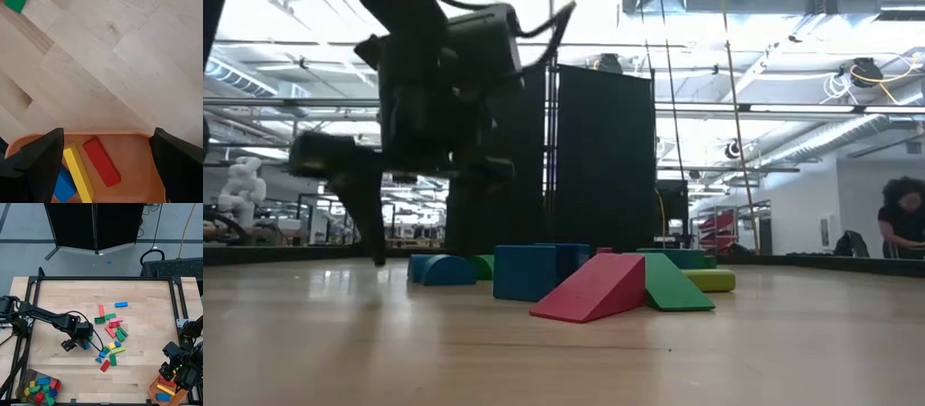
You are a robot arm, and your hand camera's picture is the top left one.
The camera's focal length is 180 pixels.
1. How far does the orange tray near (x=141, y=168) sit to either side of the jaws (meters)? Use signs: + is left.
-0.07
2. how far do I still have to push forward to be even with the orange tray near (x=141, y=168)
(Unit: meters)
0.13
